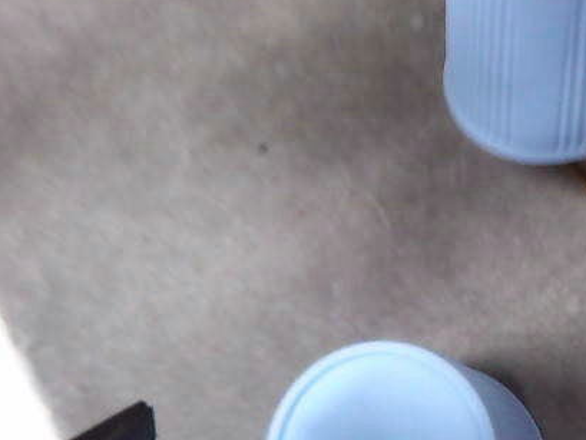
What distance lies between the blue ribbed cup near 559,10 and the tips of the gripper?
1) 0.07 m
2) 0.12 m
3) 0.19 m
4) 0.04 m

2)

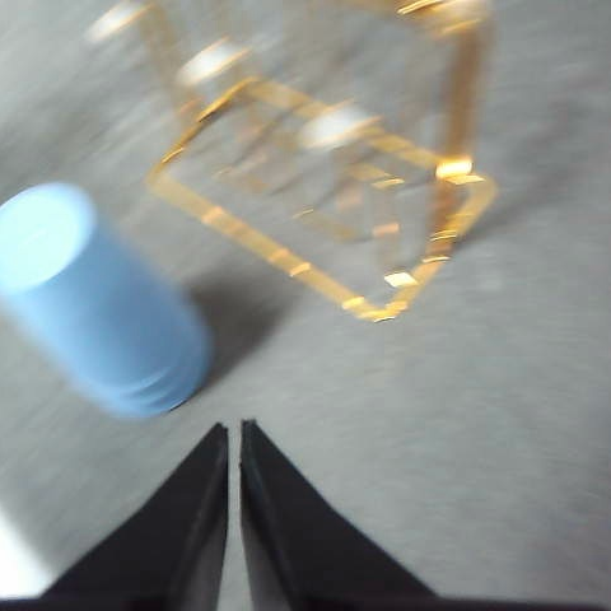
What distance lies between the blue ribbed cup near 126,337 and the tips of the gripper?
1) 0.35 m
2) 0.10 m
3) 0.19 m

3)

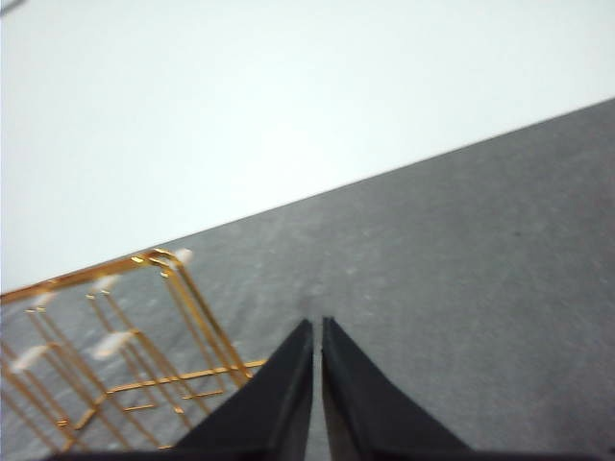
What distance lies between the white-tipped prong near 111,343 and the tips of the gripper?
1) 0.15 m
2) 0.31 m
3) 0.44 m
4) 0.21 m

4)

